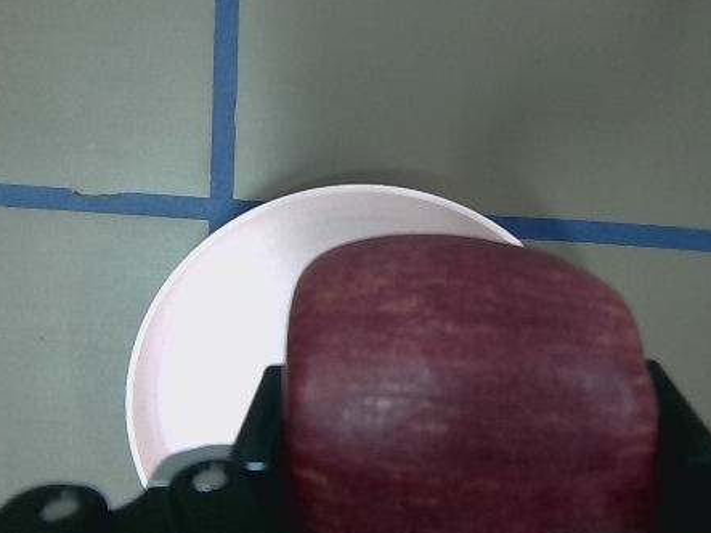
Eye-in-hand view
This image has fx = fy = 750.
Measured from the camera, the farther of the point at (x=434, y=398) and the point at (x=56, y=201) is the point at (x=56, y=201).
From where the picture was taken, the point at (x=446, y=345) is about 11.8 cm away.
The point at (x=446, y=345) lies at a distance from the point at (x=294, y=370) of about 2.7 cm.
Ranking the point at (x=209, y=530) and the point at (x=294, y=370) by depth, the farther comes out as the point at (x=294, y=370).
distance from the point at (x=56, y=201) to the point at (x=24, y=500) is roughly 24.6 cm
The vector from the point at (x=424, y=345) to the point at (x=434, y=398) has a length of 0.8 cm.
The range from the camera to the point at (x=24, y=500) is 10.7 cm.
